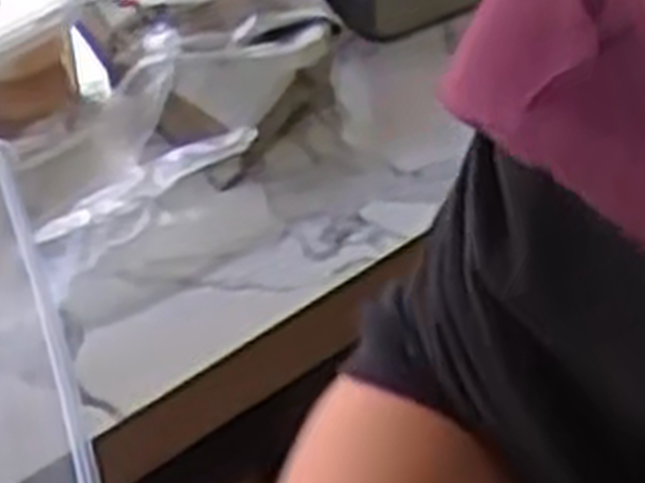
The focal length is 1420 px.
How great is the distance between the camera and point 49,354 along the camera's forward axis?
680 mm

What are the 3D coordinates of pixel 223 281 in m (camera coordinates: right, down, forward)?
(-0.050, 0.020, 0.711)

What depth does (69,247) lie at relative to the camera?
2.330ft

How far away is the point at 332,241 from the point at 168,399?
0.417ft

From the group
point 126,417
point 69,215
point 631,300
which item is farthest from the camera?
point 69,215

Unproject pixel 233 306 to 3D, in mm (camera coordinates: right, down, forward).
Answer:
(-43, 32, 694)

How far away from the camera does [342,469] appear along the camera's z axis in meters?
0.35

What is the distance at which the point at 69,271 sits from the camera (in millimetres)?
706

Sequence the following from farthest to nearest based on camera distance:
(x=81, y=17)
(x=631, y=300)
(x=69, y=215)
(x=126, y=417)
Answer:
1. (x=81, y=17)
2. (x=69, y=215)
3. (x=126, y=417)
4. (x=631, y=300)

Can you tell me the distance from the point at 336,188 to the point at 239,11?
0.405 feet

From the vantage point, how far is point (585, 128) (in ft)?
0.83

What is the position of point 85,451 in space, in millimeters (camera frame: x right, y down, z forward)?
(-106, 94, 630)

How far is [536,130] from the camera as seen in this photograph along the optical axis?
0.868 feet

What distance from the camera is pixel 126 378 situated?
666 millimetres

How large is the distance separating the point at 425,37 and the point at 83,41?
0.655 feet

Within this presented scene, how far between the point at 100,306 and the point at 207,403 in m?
0.08

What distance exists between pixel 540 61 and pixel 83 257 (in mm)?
477

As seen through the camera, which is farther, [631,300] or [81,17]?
[81,17]

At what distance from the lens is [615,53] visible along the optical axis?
0.778 ft

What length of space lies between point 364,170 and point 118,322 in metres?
0.16

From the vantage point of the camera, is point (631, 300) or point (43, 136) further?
point (43, 136)

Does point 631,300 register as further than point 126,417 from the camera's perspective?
No

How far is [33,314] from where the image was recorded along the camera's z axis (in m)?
0.70
